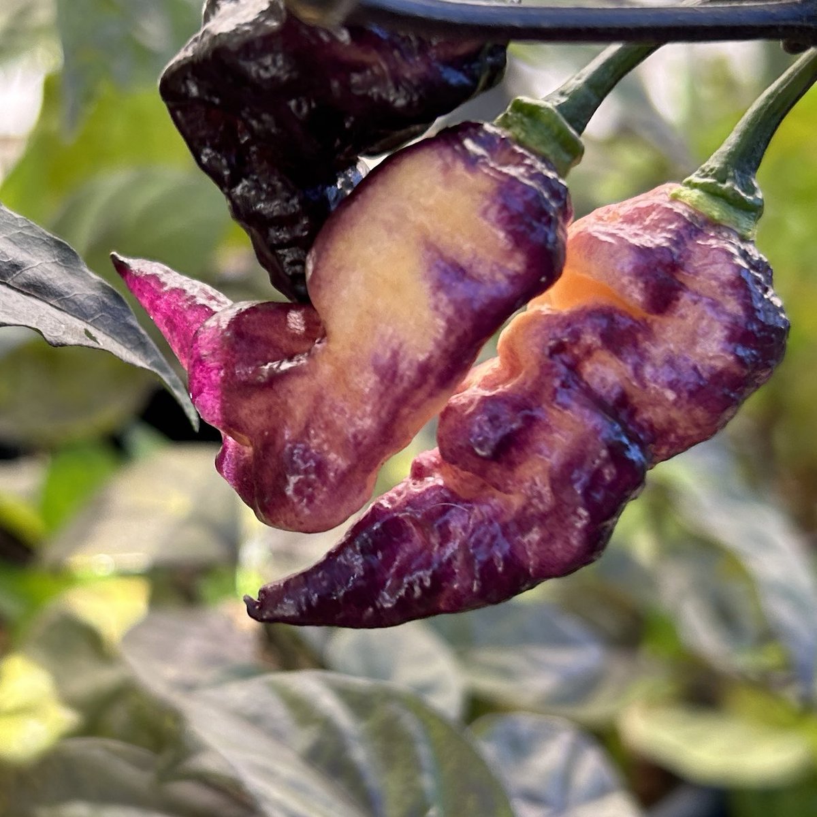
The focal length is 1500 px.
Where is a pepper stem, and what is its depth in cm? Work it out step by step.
Position in the image: (570, 107)
Opposite edges: (524, 146), (652, 43)
Size in pixels = √((652 - 524)² + (146 - 43)²) = 164 px
Physical size ≈ 1.6 cm
Distance = focal length × physical size / size in pixels = 1500 × 1.6 / 164 = 14.6 cm
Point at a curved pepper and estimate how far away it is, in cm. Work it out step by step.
Position in the image: (560, 422)
Opposite edges: (291, 622), (748, 242)
Size in pixels = √((748 - 291)² + (622 - 242)²) = 594 px
Physical size ≈ 5.9 cm
Distance = focal length × physical size / size in pixels = 1500 × 5.9 / 594 = 14.9 cm
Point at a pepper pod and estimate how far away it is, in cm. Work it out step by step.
Position in the image: (380, 307)
Opposite edges: (217, 462), (650, 50)
Size in pixels = √((650 - 217)² + (462 - 50)²) = 598 px
Physical size ≈ 5.7 cm
Distance = focal length × physical size / size in pixels = 1500 × 5.7 / 598 = 14.3 cm
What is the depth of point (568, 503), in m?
0.146
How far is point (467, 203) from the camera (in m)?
0.140
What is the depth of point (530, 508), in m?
0.148
